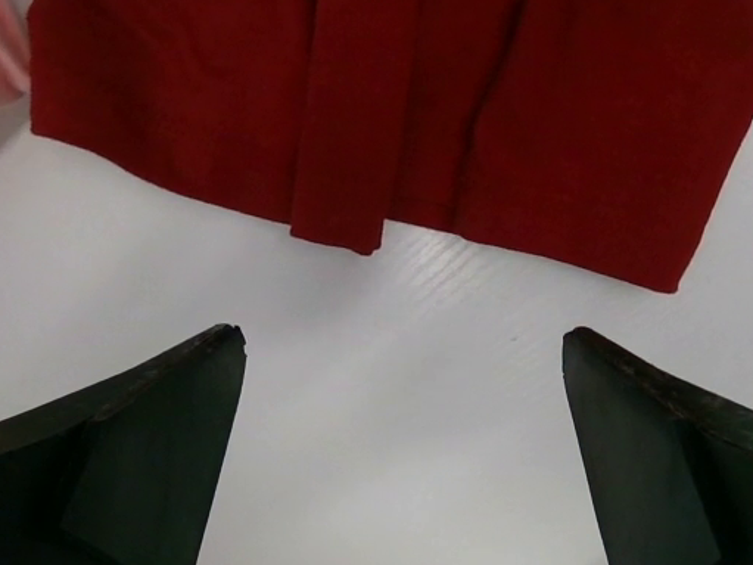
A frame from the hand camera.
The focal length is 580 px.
**Would the gripper have to move left or right to meet the cloth at pixel (x=537, y=81)? Answer in JSON.**
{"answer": "right"}

**How far into the scene is the cloth at pixel (x=537, y=81), counting from the camera in cm? Answer in JSON.**
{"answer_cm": 19.1}

